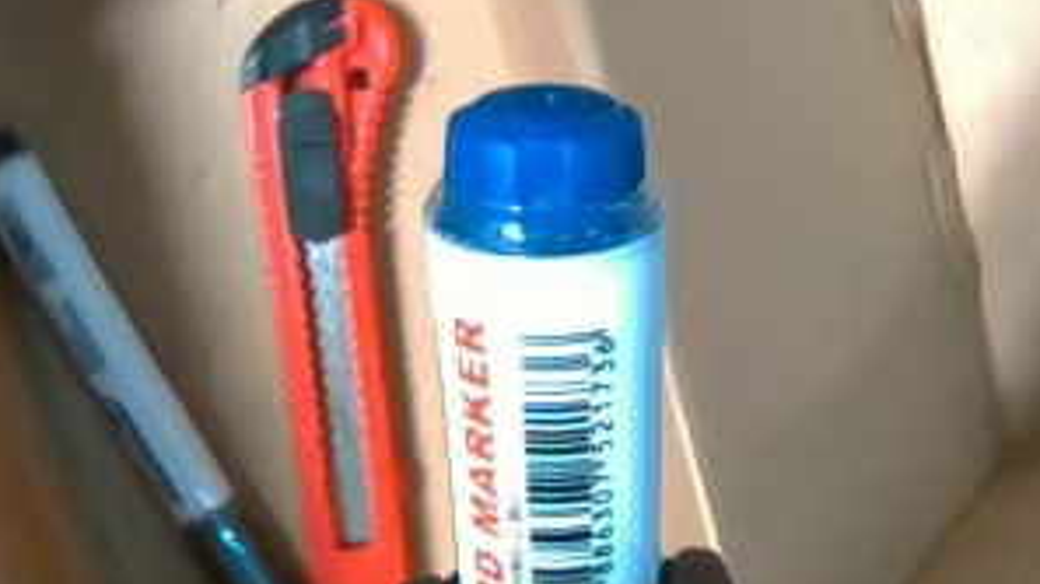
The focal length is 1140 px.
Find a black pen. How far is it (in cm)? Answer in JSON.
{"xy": [117, 407], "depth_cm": 26.7}
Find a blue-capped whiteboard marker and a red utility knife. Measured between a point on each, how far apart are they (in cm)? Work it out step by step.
Blue-capped whiteboard marker: at (548, 375), depth ≈ 7.4 cm
Red utility knife: at (330, 319), depth ≈ 27.4 cm
Gap in the image plane ≈ 5.2 cm
Depth gap = 27.4 - 7.4 = 20.0 cm
Total distance = sqrt(gap in the image plane^2 + depth gap^2) = sqrt(5.2^2 + 20.0^2) = 20.7 cm
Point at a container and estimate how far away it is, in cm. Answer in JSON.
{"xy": [992, 110], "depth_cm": 28.0}
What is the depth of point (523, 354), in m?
0.07
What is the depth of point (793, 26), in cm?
23.2
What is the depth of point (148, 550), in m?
0.28
